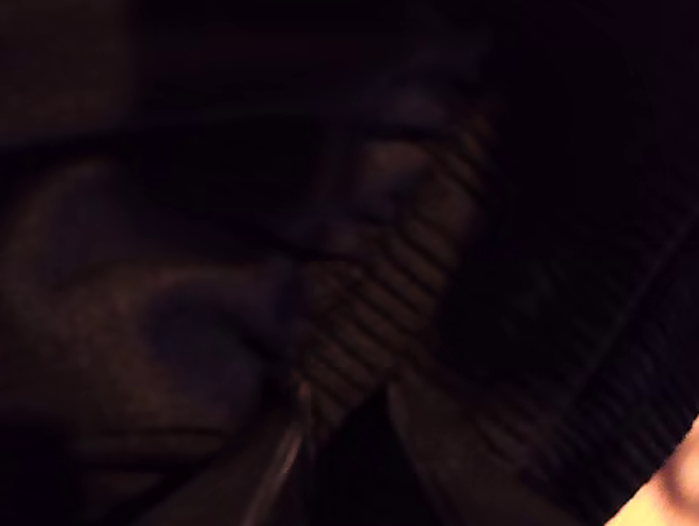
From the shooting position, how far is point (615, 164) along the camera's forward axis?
126 mm

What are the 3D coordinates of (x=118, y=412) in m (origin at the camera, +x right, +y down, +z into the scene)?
(-0.035, 0.023, 0.113)

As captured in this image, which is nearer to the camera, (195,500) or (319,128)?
(195,500)

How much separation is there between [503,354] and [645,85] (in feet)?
0.166

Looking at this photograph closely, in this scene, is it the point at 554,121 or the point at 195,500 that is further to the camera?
the point at 554,121

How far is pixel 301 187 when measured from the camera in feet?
0.403

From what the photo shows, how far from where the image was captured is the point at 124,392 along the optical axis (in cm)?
11.3

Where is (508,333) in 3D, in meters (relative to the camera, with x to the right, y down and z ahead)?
(0.026, 0.012, 0.124)

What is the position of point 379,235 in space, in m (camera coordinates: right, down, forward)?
(0.005, -0.005, 0.125)

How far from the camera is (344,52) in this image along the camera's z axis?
12.8cm

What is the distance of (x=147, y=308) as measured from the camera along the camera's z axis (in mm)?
115

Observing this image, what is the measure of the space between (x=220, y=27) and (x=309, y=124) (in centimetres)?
2.4

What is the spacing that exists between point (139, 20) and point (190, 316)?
5.1cm

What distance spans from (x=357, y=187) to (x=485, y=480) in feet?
0.169

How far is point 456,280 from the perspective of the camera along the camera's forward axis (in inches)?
5.02

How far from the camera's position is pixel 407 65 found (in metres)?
0.128

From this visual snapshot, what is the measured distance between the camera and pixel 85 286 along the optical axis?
0.113 m

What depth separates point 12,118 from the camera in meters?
0.115

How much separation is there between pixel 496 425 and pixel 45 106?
0.088 meters
